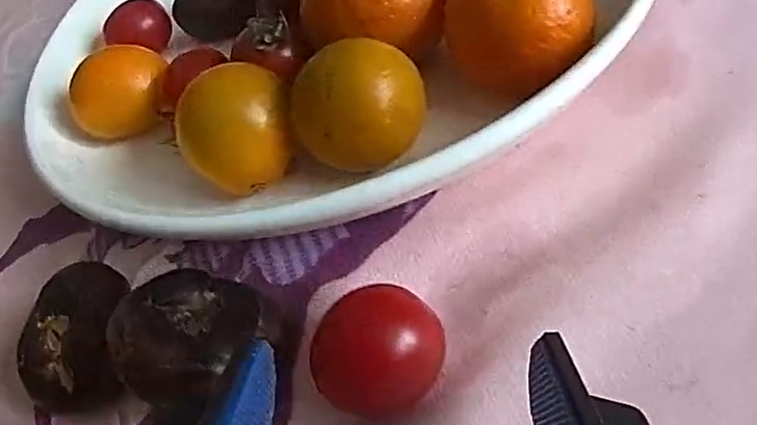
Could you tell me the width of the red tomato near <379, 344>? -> 30 millimeters
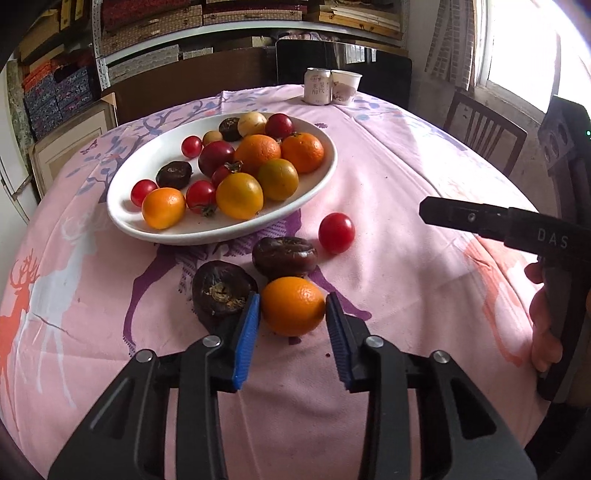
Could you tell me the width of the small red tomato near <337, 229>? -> 29 millimeters
